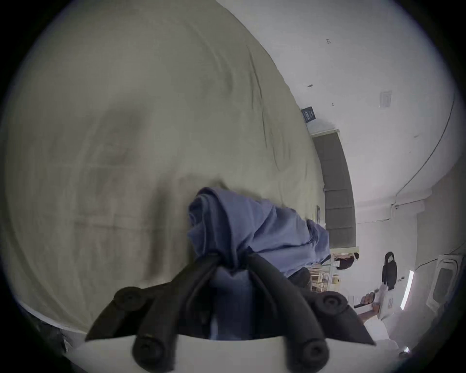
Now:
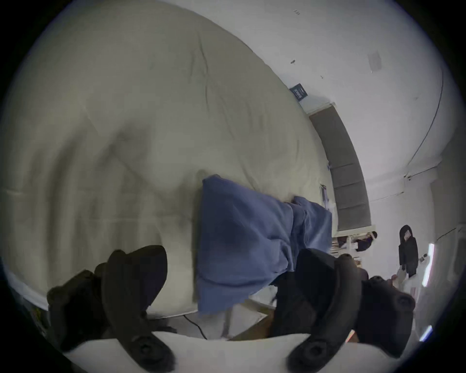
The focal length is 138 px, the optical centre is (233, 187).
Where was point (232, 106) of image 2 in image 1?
[272, 134]
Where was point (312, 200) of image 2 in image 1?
[309, 218]
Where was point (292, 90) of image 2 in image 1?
[303, 112]
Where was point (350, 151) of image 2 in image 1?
[346, 178]
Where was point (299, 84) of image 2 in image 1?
[310, 108]
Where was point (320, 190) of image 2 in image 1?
[316, 210]
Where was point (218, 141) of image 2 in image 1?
[267, 167]
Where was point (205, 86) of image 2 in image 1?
[258, 112]
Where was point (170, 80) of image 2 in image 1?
[237, 100]
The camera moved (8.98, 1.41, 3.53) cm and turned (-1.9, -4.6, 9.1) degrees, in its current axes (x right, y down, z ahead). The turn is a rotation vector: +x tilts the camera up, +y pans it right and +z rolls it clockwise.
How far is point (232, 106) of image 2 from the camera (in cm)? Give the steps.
In image 1: (272, 134)
Lens distortion: too large to triangulate
Estimated depth ≈ 23.0 cm
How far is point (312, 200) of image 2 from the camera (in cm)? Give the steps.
In image 1: (309, 218)
Lens distortion: too large to triangulate
Estimated depth ≈ 48.7 cm
